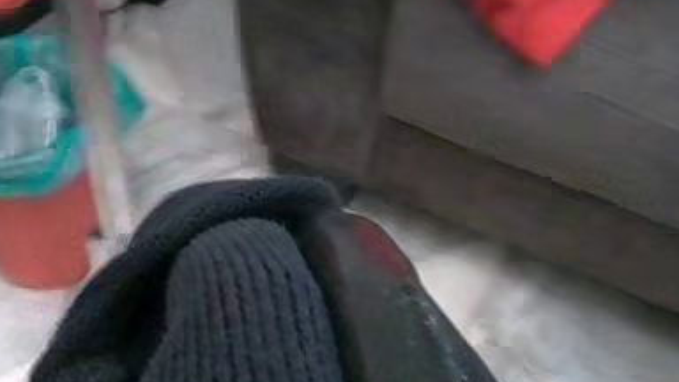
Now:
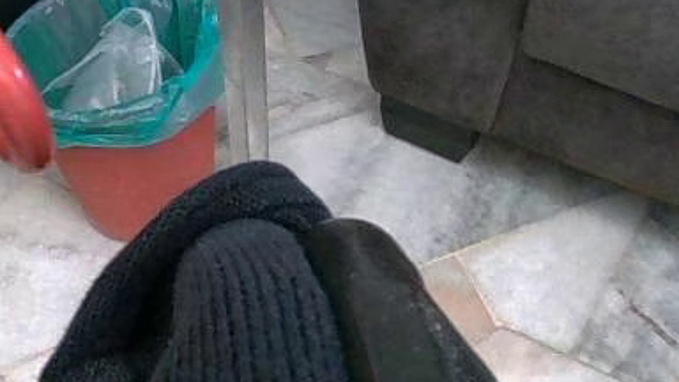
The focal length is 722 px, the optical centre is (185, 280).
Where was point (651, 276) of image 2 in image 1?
[509, 313]
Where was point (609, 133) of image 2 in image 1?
[461, 184]
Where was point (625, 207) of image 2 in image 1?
[483, 252]
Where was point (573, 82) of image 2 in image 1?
[427, 139]
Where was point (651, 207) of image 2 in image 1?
[505, 252]
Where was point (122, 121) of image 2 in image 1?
[20, 171]
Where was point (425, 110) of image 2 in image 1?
[307, 163]
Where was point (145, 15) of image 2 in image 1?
[43, 74]
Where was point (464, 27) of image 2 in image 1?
[332, 89]
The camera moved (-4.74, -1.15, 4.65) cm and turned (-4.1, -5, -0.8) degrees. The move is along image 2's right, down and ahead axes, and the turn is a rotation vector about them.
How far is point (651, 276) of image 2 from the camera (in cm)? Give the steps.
Match in image 1: (509, 313)
Lens distortion: small
Corrected for the turn = (509, 313) rotated by (4.1, 5, 0.8) degrees = (587, 267)
Disparity in x = 587 - 651 = -64 px
Pixels from centre = 587 - 185 = 402 px
Depth = (focal length * move right - pixels from centre * move ahead) / disparity = (722 * (-4.74) - 402 * 4.65) / (-64) = (-3422.28 - 1869.3) / (-64) = -5291.58 / (-64) = 82.7 cm
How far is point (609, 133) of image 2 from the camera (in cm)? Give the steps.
Match in image 1: (461, 184)
Lens distortion: small
Corrected for the turn = (461, 184) rotated by (4.1, 5, 0.8) degrees = (542, 131)
Disparity in x = 542 - 609 = -67 px
Pixels from centre = 542 - 185 = 357 px
Depth = (focal length * move right - pixels from centre * move ahead) / disparity = (722 * (-4.74) - 357 * 4.65) / (-67) = (-3422.28 - 1660.05) / (-67) = -5082.33 / (-67) = 75.9 cm
